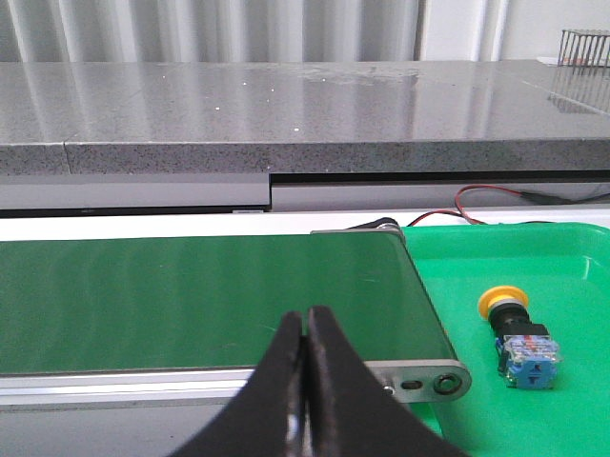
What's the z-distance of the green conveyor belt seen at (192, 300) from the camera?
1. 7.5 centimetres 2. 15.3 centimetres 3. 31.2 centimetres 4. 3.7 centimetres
3

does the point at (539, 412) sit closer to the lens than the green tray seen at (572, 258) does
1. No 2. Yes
2

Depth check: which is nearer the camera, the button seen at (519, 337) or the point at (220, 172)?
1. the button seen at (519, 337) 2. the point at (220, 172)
1

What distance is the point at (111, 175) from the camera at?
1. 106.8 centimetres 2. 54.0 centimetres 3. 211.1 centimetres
2

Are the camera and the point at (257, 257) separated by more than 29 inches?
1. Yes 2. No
2

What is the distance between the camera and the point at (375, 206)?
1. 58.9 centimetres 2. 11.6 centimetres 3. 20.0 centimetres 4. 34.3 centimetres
1

